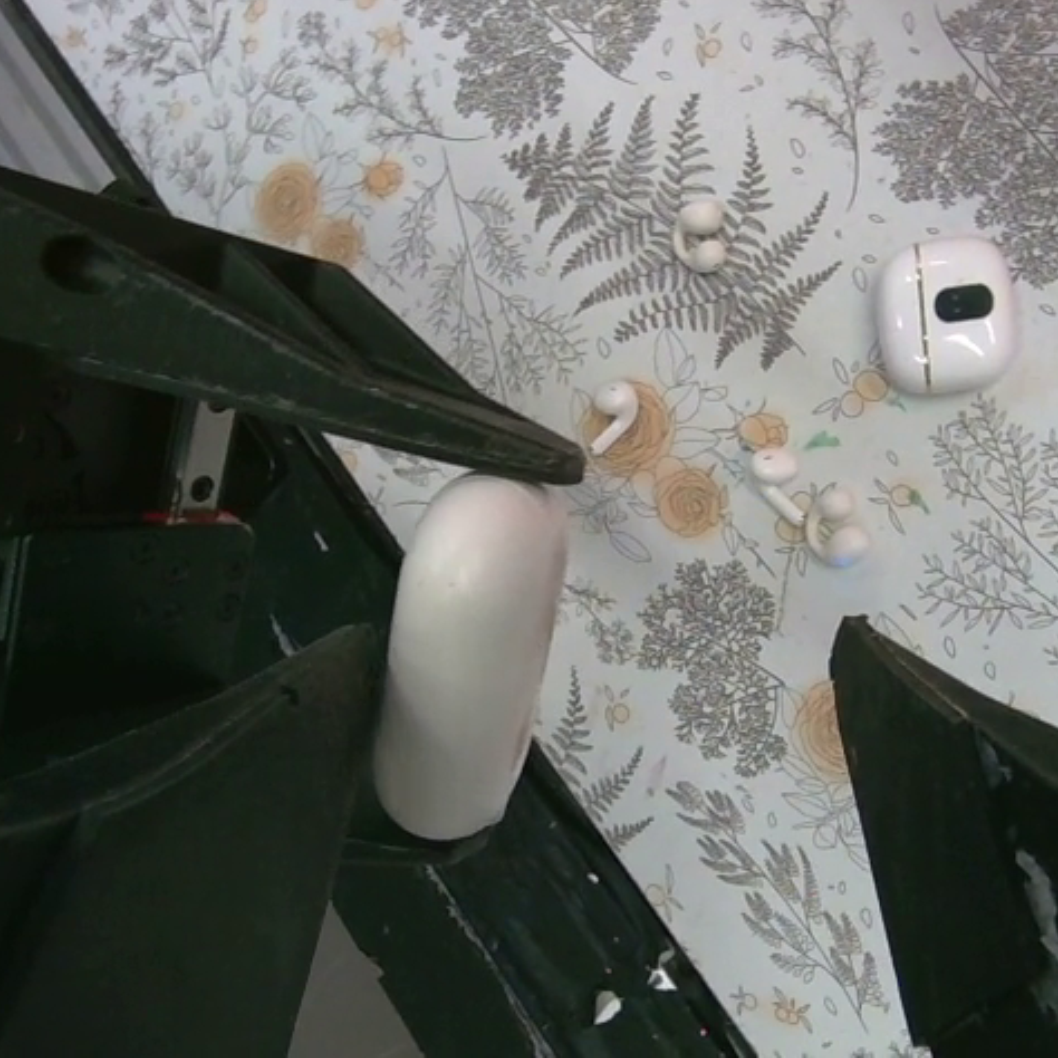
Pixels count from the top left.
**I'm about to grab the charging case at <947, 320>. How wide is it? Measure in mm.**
44 mm

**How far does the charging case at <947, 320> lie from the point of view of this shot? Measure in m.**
0.298 m

